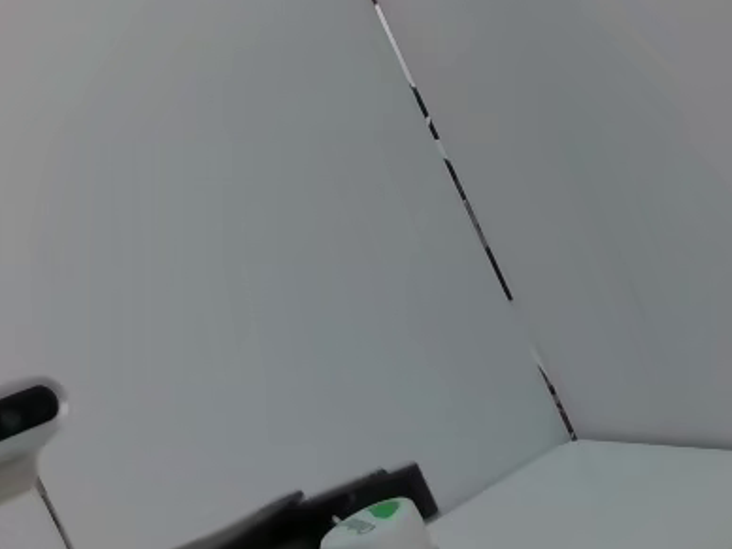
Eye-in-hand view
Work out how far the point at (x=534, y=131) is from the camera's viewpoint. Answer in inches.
34 in.

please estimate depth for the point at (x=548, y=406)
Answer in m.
1.01 m.

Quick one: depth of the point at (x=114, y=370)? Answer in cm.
89 cm.

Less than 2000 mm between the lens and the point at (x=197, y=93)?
Yes.

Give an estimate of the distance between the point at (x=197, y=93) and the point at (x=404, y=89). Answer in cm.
18 cm.

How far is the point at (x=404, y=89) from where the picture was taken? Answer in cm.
98 cm.

